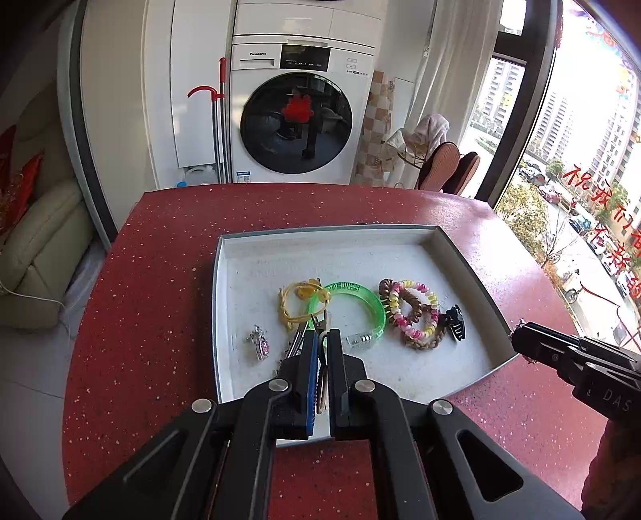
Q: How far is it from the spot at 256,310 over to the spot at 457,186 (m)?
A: About 0.894 m
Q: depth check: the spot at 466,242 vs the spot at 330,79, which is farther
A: The spot at 330,79
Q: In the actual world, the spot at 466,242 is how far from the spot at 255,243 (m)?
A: About 0.338 m
